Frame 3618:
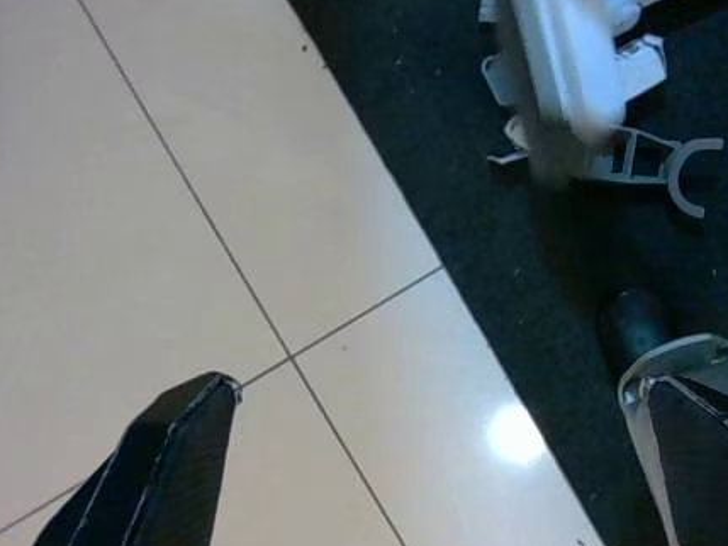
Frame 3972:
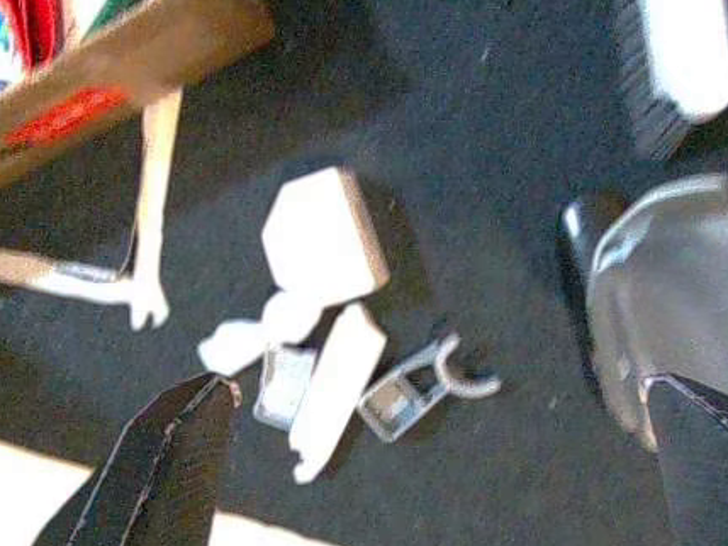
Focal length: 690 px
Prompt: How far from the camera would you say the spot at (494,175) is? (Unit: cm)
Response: 58.9 centimeters.

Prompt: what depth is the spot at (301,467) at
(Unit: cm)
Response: 66.0 centimeters.

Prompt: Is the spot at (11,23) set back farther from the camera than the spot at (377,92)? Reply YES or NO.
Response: NO.

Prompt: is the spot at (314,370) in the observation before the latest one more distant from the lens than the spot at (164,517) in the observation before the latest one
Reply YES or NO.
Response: YES.

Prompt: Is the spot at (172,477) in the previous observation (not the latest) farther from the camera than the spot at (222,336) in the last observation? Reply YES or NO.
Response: NO.

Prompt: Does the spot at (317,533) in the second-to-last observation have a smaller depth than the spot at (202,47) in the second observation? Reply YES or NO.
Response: NO.

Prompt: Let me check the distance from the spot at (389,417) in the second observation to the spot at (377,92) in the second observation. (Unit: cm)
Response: 28.7 centimeters.

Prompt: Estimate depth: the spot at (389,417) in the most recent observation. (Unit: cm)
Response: 61.9 centimeters.

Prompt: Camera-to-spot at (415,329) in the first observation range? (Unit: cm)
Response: 66.6 centimeters.

